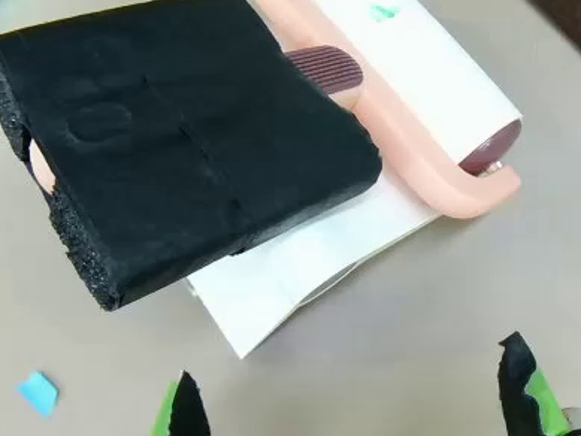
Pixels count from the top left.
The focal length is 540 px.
line length pixel column 179, row 332 to the lint roller at column 411, row 51 (inches) ... 7
line length the white sheet at column 284, row 273 to pixel column 409, row 2 (inches) ... 5
line length pixel column 510, row 87 to pixel column 324, row 106 (inches) ... 5
